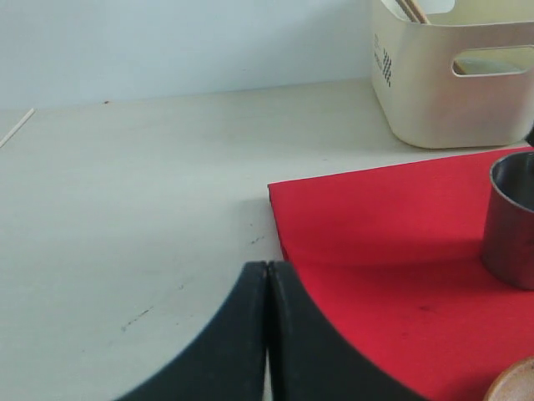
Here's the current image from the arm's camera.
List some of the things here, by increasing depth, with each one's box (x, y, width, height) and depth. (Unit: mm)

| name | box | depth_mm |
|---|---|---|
| metal cup | [481, 151, 53, 139] | 289 |
| red cloth | [270, 150, 264, 251] | 336 |
| white plastic basket | [372, 0, 162, 149] | 447 |

